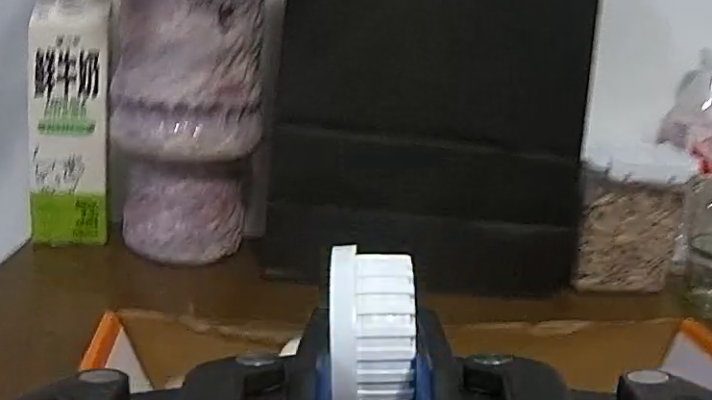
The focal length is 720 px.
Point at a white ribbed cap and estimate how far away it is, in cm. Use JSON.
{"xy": [372, 303], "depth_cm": 12.3}
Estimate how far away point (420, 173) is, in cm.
58.7
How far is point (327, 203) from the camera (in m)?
0.59
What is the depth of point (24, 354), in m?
0.42
